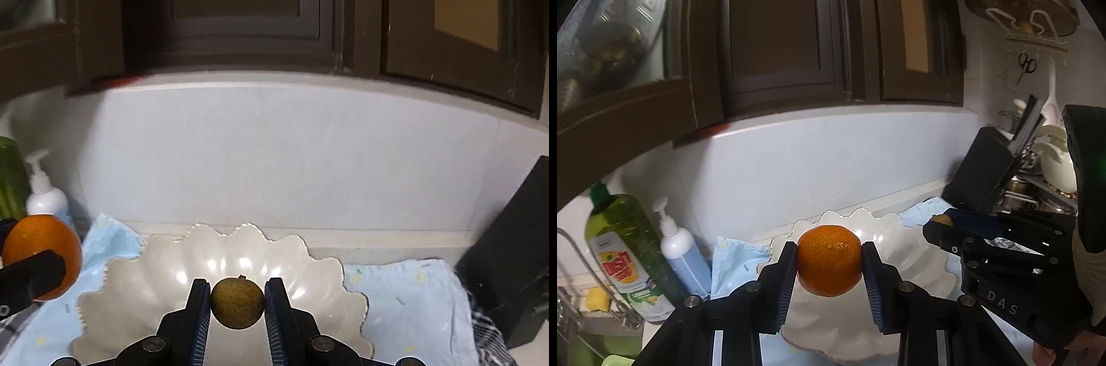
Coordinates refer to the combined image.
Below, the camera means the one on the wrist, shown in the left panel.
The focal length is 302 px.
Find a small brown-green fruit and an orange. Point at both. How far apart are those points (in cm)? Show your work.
Small brown-green fruit: pixel (237, 304), depth ≈ 11.1 cm
Orange: pixel (45, 244), depth ≈ 11.7 cm
Gap across the image ≈ 9.0 cm
Depth gap = 11.7 - 11.1 = 0.6 cm
Straight-line distance = √(gap across the image² + depth gap²) = √(9.0² + 0.6²) = 9.0 cm
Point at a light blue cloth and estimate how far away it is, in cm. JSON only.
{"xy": [414, 309], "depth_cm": 31.4}
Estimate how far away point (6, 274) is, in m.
0.090
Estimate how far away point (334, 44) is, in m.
0.387
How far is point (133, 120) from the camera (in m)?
0.339
